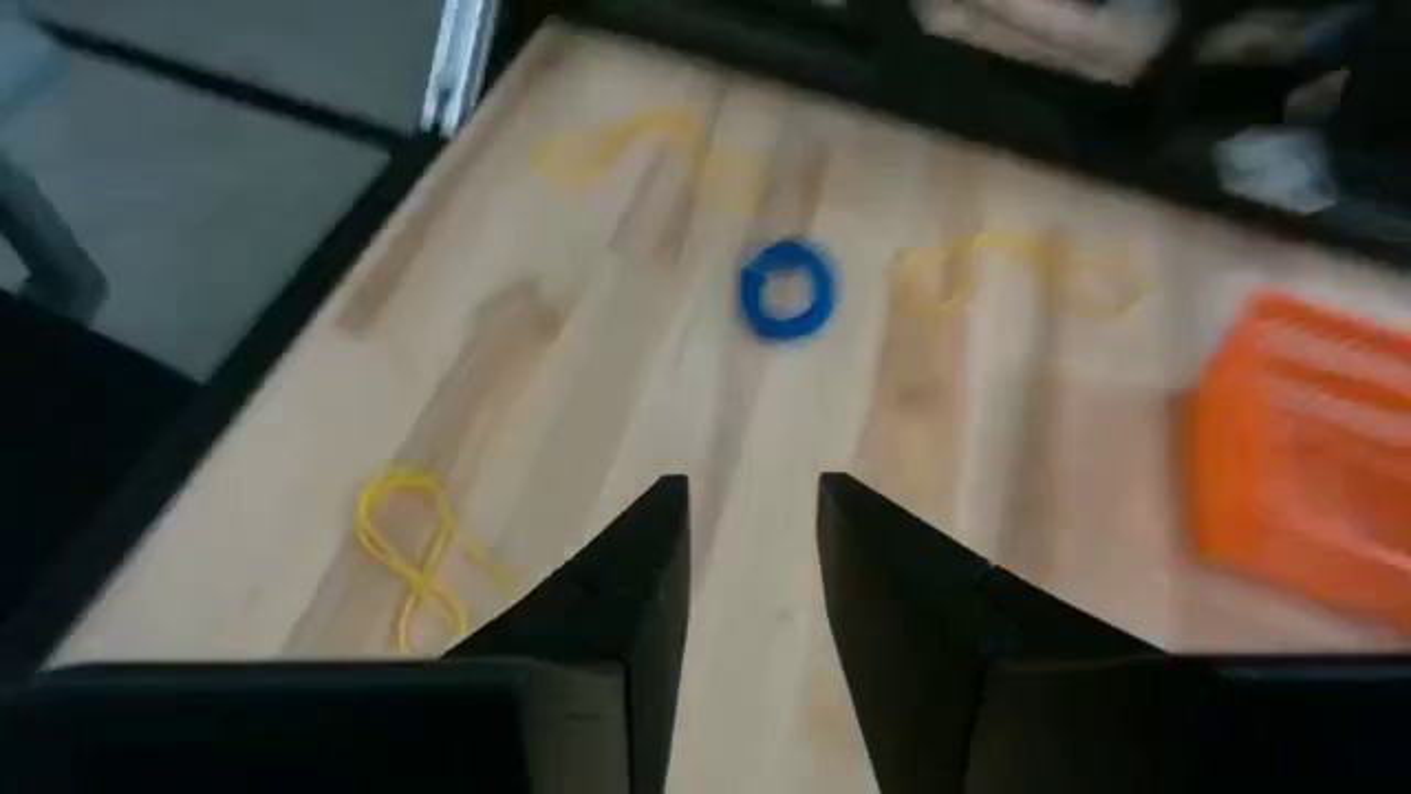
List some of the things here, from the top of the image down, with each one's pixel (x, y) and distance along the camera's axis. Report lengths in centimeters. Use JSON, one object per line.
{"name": "blue ring", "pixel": [788, 254], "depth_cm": 33.7}
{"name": "orange plastic basket", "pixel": [1299, 459], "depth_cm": 31.7}
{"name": "yellow string", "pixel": [422, 585], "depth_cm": 24.9}

